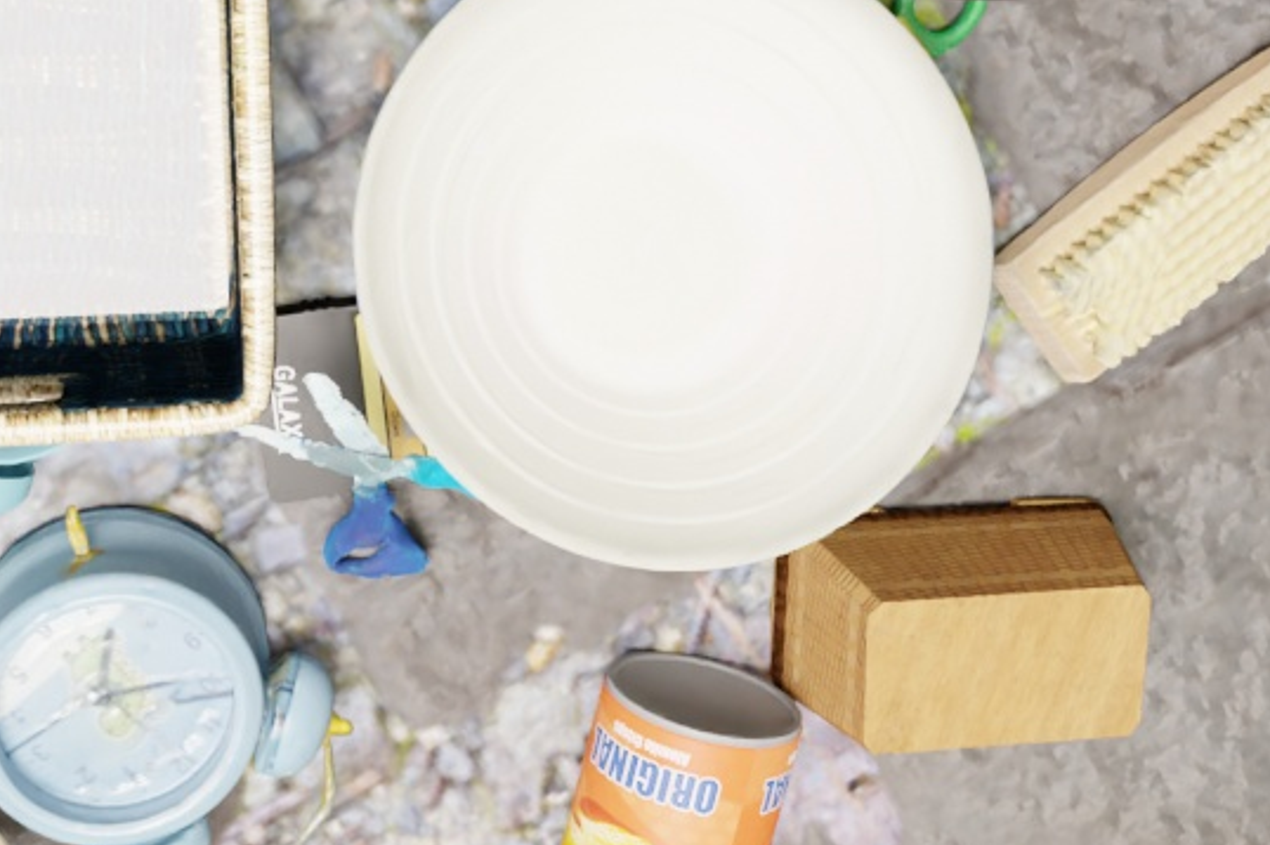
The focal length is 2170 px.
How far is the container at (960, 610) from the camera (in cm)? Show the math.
Opposite edges: (771, 638), (1151, 615)
Physical size ≈ 11.8 cm
Size in pixels = √((1151 − 771)² + (638 − 615)²) = 381 px
Depth = focal length × physical size ÷ size in pixels = 2170 × 11.8 ÷ 381 = 67.2 cm
